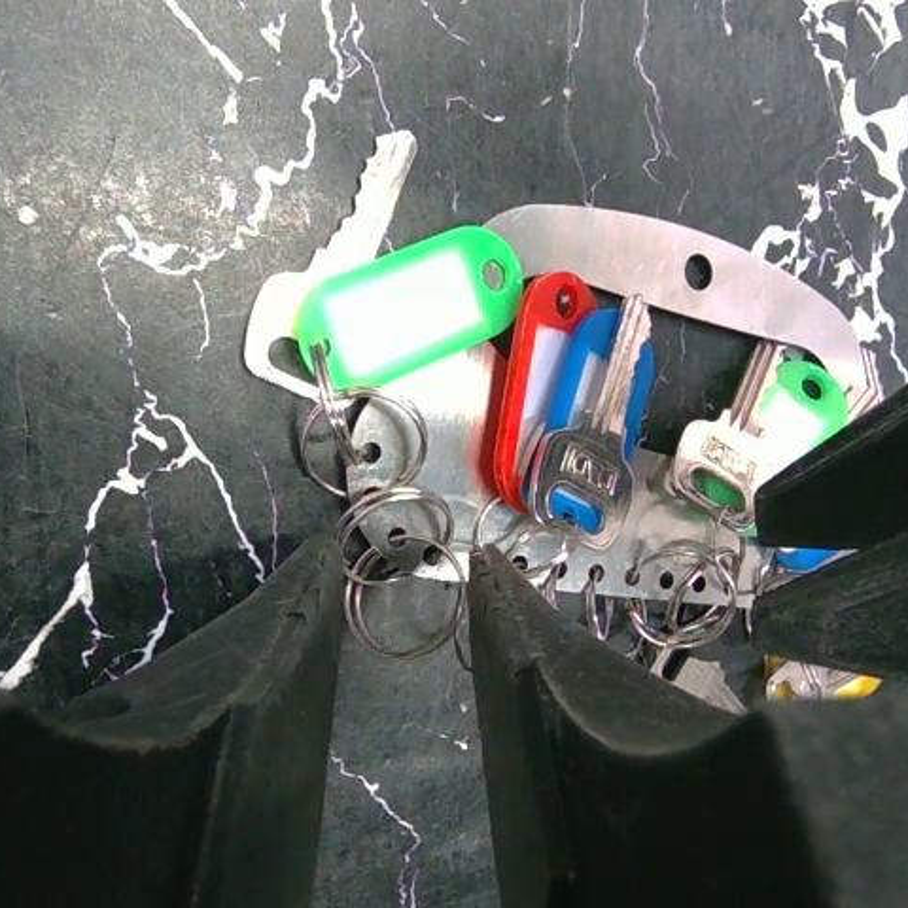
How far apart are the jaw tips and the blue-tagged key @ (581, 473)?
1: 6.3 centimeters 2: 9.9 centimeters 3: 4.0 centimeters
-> 3
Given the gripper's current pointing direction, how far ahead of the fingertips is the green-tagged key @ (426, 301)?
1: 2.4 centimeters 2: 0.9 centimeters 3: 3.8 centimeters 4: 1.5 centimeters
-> 3
